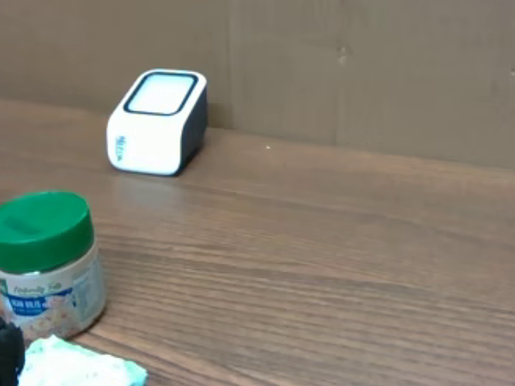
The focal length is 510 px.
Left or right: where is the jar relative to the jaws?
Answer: left
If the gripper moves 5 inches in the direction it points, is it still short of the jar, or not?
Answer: yes
